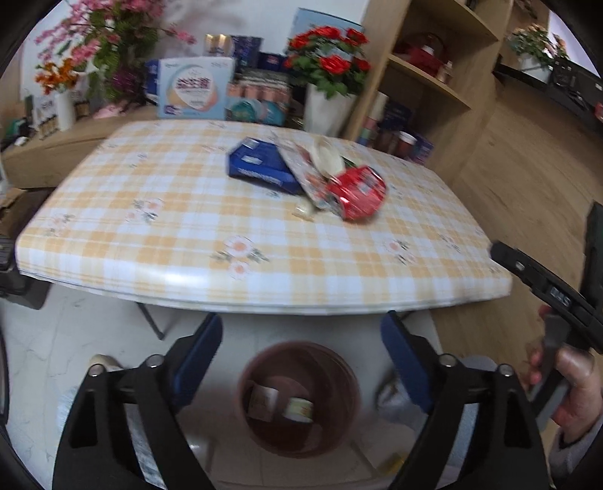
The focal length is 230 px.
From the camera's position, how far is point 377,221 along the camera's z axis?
1.438 ft

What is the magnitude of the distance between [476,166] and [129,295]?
45.59 inches

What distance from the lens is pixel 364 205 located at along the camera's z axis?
385mm

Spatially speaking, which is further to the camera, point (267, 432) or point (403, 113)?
point (403, 113)

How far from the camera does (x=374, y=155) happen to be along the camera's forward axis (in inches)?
27.89

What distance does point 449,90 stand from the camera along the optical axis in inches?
21.68

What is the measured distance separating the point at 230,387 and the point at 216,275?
50.2 cm

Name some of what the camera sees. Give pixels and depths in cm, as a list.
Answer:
- paper card (261, 401): 55.9 cm
- small cup (300, 409): 52.2 cm
- blue box (260, 168): 39.1 cm
- crushed red can (356, 192): 39.7 cm

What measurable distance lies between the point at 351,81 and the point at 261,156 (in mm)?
444

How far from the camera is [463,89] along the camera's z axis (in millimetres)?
594

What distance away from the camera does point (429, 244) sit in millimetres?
441

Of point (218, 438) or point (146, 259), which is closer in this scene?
point (146, 259)

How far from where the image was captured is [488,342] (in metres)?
0.606

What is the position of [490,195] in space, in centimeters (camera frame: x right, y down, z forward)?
(74.8, -21.8, 66.2)

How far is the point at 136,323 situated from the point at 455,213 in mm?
1103

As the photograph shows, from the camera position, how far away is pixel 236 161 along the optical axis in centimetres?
38.9

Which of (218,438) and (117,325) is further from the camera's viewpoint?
(117,325)

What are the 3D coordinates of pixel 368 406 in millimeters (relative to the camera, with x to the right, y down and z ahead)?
(230, 525, 631)
